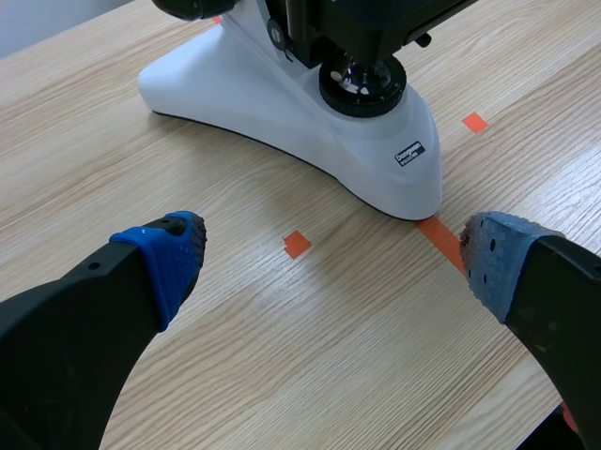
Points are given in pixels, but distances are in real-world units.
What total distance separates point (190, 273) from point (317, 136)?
19.7cm

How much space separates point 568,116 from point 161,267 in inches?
16.16

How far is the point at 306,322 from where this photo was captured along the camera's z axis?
0.277 meters

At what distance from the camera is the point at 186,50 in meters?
0.338

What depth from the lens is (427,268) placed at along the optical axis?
0.292 m

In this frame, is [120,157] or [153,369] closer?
[153,369]

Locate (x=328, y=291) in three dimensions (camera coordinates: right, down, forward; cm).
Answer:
(1.9, 4.6, 28.7)

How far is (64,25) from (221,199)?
1.079 feet

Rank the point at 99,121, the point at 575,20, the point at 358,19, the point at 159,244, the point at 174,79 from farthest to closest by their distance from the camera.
the point at 575,20, the point at 99,121, the point at 174,79, the point at 358,19, the point at 159,244

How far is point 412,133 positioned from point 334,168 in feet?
0.211

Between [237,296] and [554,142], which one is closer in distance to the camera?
[237,296]

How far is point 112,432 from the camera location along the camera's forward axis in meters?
0.248

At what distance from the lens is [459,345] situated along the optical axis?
0.874ft

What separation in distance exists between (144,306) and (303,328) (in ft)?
0.633

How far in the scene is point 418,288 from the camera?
28.6cm

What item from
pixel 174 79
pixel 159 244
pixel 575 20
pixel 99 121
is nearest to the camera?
pixel 159 244

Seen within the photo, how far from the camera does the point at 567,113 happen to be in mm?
357

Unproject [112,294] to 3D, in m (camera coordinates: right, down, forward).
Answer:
(-0.043, 0.014, 0.082)

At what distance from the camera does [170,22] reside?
43.5cm

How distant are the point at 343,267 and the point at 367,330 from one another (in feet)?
0.171

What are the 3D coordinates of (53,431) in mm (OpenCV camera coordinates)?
(-45, 36, 66)

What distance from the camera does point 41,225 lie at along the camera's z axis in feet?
1.048

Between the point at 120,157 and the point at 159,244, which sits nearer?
the point at 159,244
